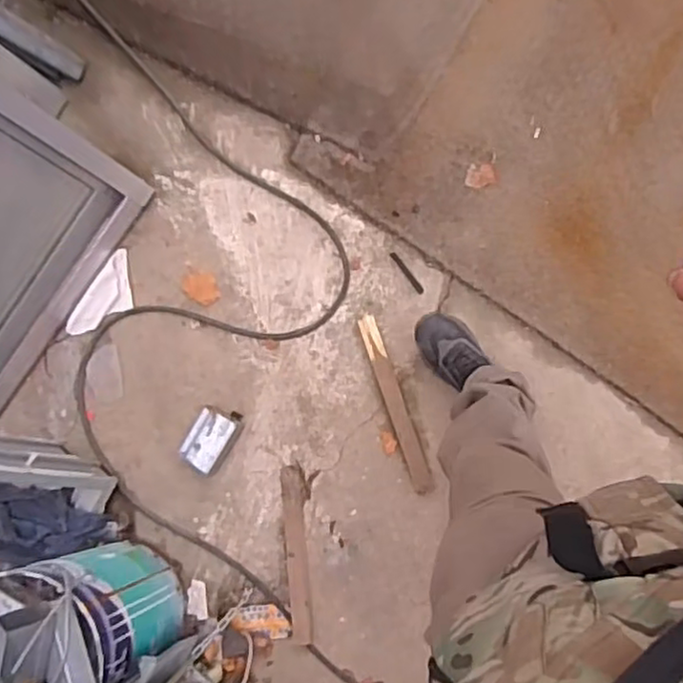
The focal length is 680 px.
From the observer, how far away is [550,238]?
54.19 inches

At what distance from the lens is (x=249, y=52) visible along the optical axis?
1518 mm

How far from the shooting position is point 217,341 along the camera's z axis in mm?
1498

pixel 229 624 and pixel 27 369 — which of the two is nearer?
pixel 229 624

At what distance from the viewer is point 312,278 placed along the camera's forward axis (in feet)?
4.80

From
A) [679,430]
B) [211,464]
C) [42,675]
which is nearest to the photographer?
[42,675]

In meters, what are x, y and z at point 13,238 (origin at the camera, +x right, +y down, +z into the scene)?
(-1.035, -0.320, 2.303)

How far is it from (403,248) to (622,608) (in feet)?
3.79

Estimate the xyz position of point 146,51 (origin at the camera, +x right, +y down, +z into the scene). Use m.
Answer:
(-0.413, -0.618, 1.571)

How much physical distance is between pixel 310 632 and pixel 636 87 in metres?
1.29

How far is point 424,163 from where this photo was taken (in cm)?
142.2

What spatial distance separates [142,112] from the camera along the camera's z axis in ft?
5.08

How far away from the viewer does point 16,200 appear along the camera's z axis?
2356mm

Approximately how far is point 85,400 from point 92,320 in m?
0.18

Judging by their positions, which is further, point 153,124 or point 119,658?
point 153,124

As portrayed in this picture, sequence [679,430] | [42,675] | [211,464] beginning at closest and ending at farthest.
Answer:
[42,675]
[679,430]
[211,464]

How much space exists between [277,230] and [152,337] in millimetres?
361

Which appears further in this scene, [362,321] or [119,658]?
[362,321]

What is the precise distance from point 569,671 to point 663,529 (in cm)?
19.9

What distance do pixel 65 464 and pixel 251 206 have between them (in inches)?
25.41

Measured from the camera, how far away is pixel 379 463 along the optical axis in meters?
1.39

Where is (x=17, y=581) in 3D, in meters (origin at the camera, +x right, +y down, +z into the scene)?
(-0.557, 0.418, 1.193)

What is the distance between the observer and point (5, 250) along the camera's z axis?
7.390 feet
